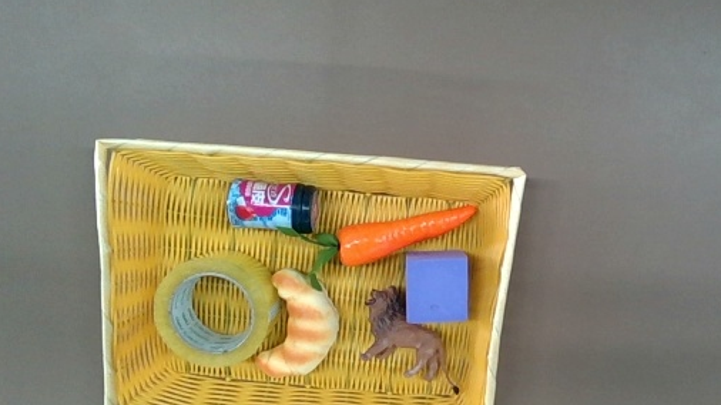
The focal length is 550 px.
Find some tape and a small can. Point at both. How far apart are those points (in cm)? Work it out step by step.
Tape: at (183, 331), depth ≈ 54.5 cm
Small can: at (257, 203), depth ≈ 51.9 cm
Difference in the image plane ≈ 15.0 cm
Depth difference = 54.5 - 51.9 = 2.6 cm
Straight-line distance = √(difference in the image plane² + depth difference²) = √(15.0² + 2.6²) = 15.2 cm
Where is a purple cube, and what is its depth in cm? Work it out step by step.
Pixel: (436, 274)
Edge pixels: (437, 251), (437, 321)
Apparent span = 321 - 251 = 70 px
True span ≈ 6.7 cm
Distance = focal length × true span / apparent span = 550 × 6.7 / 70 = 52.6 cm
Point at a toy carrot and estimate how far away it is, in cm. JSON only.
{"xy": [361, 243], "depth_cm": 54.3}
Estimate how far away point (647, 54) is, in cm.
55.5
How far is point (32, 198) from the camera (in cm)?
56.3
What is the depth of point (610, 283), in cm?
59.8
